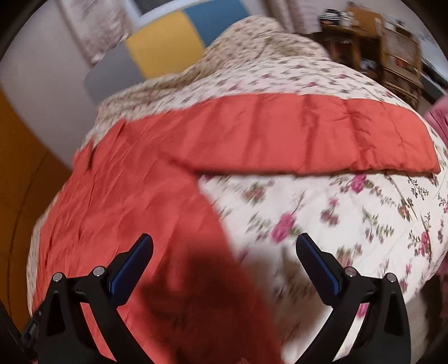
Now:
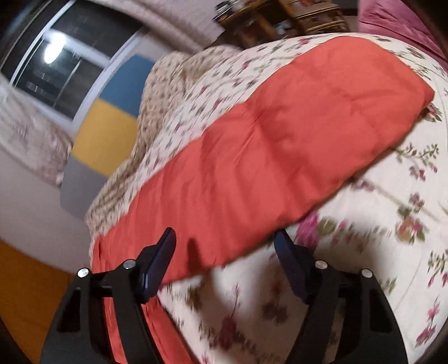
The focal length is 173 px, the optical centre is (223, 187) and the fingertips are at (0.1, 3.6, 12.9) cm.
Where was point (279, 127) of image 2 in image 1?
[364, 126]
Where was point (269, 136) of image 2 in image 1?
[355, 126]
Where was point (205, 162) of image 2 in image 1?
[306, 112]
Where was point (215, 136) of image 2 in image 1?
[318, 103]
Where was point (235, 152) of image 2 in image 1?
[331, 120]
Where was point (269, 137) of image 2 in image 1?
[355, 126]
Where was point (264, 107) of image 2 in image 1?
[358, 111]
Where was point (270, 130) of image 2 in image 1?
[358, 123]
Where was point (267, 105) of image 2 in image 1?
[360, 111]
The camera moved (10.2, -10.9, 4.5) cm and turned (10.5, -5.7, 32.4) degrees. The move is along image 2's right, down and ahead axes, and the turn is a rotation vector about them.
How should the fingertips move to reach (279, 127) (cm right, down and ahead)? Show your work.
Match in image 1: (364, 126)
Lens distortion: too large to triangulate
Depth ≈ 13.7 cm
Right of the camera ≈ 4.8 cm
Down from the camera ≈ -5.2 cm
From the fingertips = (right, down, depth) - fingertips = (4.8, -5.2, 13.7) - (0.1, 3.6, 12.9) = (4.7, -8.8, 0.8) cm
Between the fingers? no
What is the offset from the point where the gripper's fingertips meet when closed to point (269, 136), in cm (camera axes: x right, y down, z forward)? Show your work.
Match in image 1: (355, 126)
Lens distortion: too large to triangulate
Depth ≈ 14.5 cm
Right of the camera ≈ 4.1 cm
Down from the camera ≈ -4.5 cm
From the fingertips = (right, down, depth) - fingertips = (4.1, -4.5, 14.5) - (0.1, 3.6, 12.9) = (4.0, -8.1, 1.6) cm
Between the fingers? no
